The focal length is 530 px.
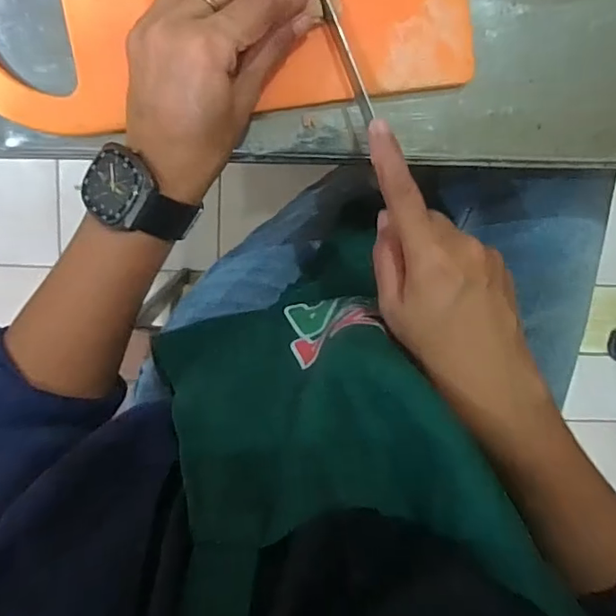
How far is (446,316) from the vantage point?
0.277m

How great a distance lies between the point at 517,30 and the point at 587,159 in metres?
0.096

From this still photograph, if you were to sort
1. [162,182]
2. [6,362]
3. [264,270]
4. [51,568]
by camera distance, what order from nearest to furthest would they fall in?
1. [51,568]
2. [162,182]
3. [6,362]
4. [264,270]

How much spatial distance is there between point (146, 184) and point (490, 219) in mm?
293

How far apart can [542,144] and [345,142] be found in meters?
0.128

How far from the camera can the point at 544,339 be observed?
45.5 centimetres

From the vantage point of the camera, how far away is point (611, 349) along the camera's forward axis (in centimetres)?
111.7

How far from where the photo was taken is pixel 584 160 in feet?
1.113

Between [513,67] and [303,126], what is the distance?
13.5 cm

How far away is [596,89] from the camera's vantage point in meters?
0.324

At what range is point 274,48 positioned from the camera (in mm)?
282

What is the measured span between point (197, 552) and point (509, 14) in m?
0.333

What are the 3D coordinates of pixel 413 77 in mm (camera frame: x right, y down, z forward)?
(64, -140, 309)

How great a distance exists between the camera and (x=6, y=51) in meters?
0.298

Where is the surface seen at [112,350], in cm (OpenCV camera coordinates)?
(-12.0, 2.4, 33.5)

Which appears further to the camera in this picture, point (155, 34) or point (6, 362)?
point (6, 362)

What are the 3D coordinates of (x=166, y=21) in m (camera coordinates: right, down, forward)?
(-0.068, -0.139, 0.248)

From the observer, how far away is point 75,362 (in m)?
0.311

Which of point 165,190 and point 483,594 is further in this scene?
point 165,190

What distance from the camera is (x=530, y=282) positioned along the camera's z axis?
1.446ft

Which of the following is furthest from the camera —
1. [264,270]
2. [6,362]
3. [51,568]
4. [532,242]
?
[264,270]

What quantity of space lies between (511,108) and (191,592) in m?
0.310

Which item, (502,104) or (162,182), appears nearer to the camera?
(162,182)
